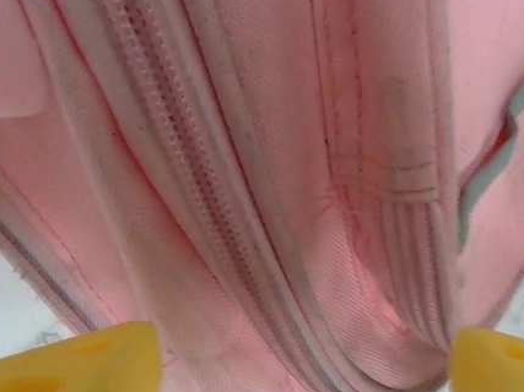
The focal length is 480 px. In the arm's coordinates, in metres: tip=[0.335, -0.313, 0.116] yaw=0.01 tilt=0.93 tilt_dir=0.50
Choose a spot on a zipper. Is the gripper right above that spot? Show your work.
Zipper: at (174, 167)
Spot straight below the gripper: (262, 335)
Offset right in the image ≈ -0.019 m
Offset up in the image ≈ 0.036 m
Image right, in the arm's axes = (cos(yaw), sin(yaw)) = (cos(0.01), sin(0.01)) = (1.000, 0.010)
Image up, in the arm's axes = (-sin(yaw), cos(yaw)) = (-0.010, 1.000)
Move = offset right × image right + offset up × image up = -0.019 × (1.000, 0.010) + 0.036 × (-0.010, 1.000) = (-0.019, 0.036) m
Goal = tip + move = (0.335, -0.313) + (-0.019, 0.036) = (0.316, -0.277) m
Distance to move = √((-0.019)² + 0.036²) = 0.041 m
Lined up (within 0.02 m)? 0.041 ≥ 0.02, so no
